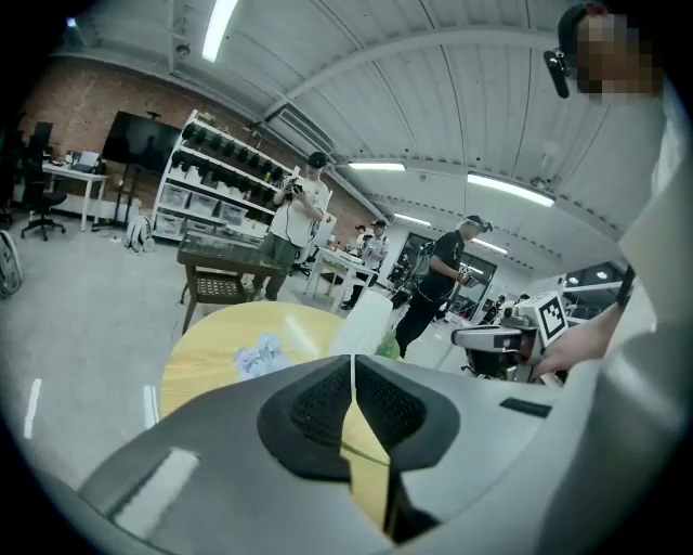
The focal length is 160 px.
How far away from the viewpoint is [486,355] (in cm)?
21.3

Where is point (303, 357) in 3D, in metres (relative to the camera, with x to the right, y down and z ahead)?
(-0.104, 0.186, 0.343)

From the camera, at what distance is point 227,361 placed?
0.234 metres

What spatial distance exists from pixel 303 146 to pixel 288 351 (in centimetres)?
403.6

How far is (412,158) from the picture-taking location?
249.0 centimetres

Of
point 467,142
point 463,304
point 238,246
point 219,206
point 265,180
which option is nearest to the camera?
point 238,246

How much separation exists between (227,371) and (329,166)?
433.3 cm

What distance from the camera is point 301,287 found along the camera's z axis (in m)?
2.759

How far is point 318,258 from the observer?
8.089 ft

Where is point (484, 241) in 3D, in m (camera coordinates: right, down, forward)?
(3.576, -0.910, 3.567)

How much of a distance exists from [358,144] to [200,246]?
3.264 metres

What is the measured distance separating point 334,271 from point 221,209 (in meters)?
2.057

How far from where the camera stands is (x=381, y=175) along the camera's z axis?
358.1 cm

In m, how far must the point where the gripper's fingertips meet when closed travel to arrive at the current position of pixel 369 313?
0.129

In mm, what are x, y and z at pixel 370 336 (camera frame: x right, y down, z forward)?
(32, 91, 234)

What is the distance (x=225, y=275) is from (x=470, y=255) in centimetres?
610.7

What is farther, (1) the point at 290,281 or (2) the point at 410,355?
(1) the point at 290,281

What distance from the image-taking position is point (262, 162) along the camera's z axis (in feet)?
7.450

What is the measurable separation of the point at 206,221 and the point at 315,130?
8.143ft

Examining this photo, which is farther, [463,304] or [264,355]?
[463,304]

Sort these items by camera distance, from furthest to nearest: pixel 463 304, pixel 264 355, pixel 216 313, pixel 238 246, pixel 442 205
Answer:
pixel 463 304
pixel 442 205
pixel 238 246
pixel 216 313
pixel 264 355

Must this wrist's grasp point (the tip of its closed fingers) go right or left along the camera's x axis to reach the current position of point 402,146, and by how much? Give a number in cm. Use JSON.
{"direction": "right", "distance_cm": 89.0}

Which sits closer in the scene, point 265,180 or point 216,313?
point 216,313

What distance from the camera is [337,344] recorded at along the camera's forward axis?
25.3 centimetres

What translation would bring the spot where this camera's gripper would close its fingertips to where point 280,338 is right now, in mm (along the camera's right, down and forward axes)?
(-174, 100, 257)

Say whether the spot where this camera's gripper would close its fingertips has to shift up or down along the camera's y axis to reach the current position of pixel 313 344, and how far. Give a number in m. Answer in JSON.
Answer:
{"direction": "down", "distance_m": 0.127}

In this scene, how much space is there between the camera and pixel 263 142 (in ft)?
8.204
